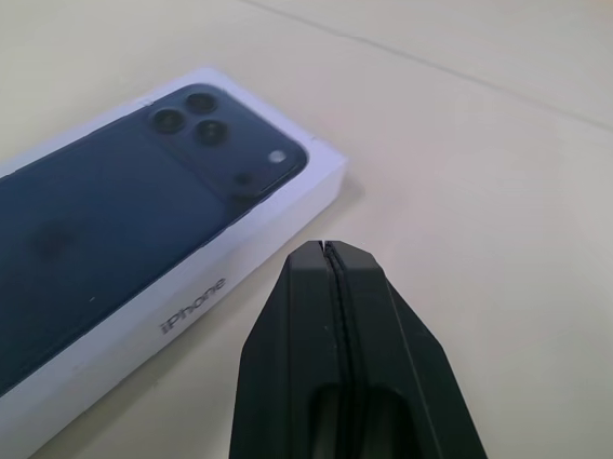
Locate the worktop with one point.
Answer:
[487, 184]

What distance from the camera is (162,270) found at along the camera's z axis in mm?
126

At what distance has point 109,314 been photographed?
11.7cm

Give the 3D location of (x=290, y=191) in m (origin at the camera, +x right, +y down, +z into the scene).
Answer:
(-0.006, -0.013, 0.152)

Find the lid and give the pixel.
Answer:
(109,248)

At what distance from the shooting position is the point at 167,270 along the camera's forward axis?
12.6 centimetres

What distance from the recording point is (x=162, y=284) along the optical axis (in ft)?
0.406

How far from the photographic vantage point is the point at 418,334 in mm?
68

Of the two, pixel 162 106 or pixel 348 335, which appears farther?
pixel 162 106

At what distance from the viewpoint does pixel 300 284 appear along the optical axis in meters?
0.072

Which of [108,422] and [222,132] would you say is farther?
[222,132]

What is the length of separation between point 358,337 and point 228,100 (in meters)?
0.140

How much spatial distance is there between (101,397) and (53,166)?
3.23 inches

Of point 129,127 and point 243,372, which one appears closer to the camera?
point 243,372

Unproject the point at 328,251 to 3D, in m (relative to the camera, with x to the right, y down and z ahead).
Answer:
(0.004, 0.004, 0.089)

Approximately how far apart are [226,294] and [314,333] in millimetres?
91

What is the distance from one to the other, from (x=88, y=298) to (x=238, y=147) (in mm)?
76

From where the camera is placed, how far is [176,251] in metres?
0.130

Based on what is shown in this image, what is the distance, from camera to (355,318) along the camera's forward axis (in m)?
0.067
